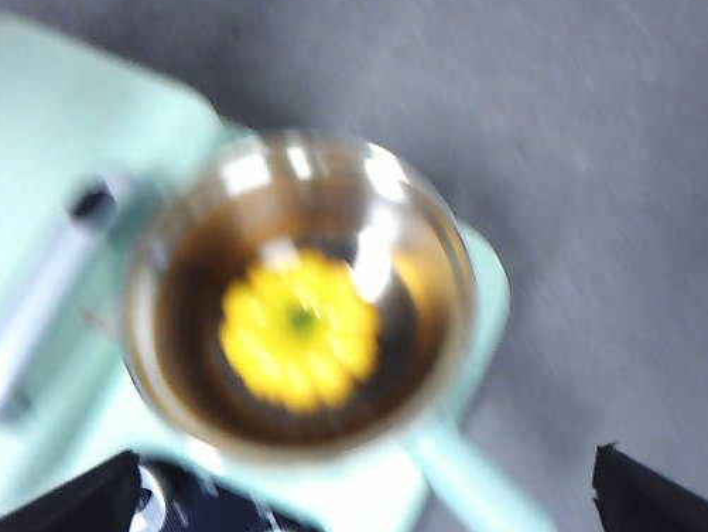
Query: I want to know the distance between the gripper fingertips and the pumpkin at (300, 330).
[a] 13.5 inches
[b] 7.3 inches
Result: b
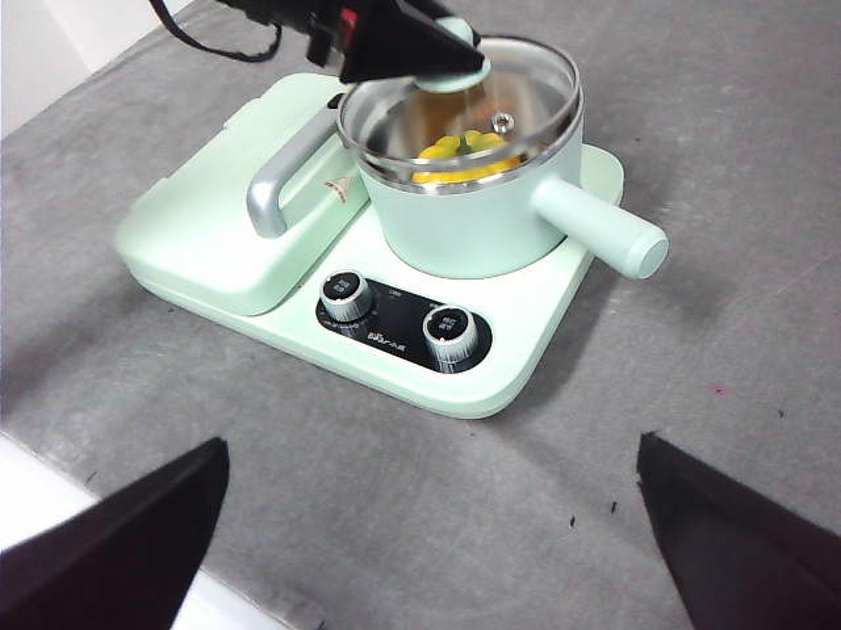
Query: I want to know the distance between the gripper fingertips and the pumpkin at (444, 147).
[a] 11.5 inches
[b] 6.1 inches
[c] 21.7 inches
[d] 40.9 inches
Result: a
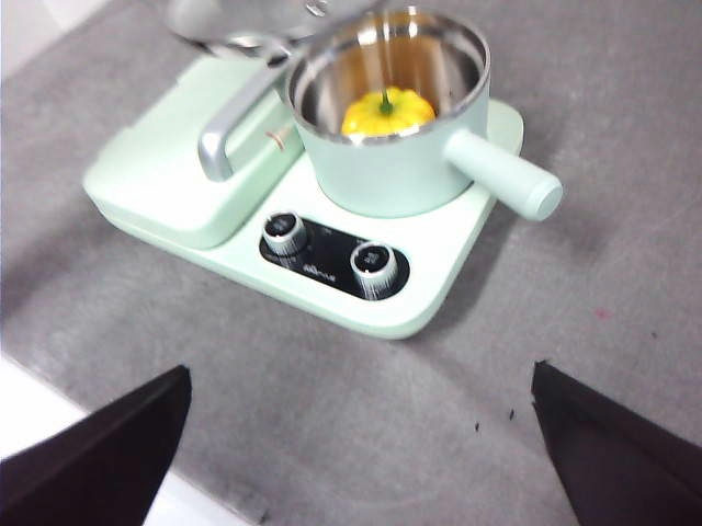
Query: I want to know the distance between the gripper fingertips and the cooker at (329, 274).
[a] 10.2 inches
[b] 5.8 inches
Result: a
